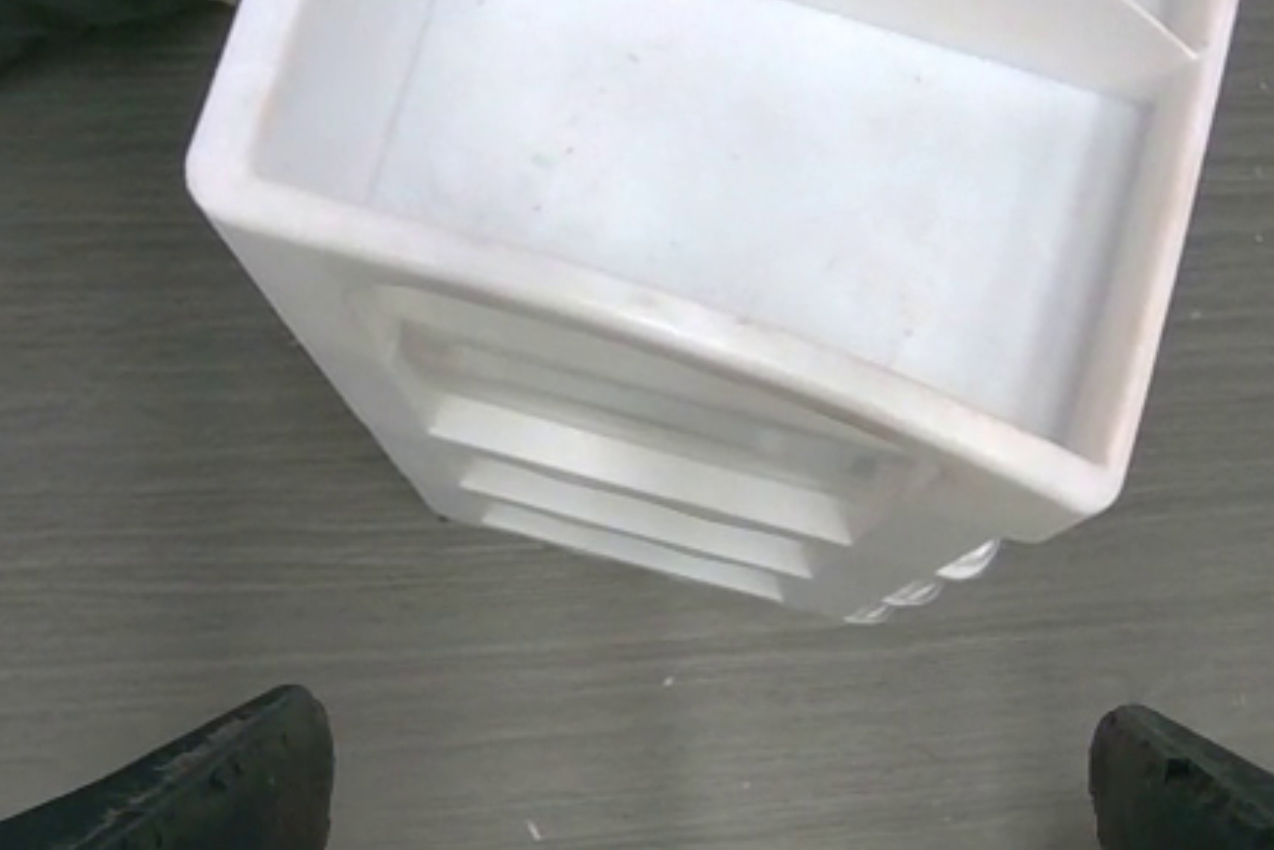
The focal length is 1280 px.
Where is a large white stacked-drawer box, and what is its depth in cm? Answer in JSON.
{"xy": [694, 163], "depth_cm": 26.5}
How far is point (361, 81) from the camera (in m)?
0.237
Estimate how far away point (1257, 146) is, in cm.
50.1
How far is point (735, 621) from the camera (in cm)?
45.9
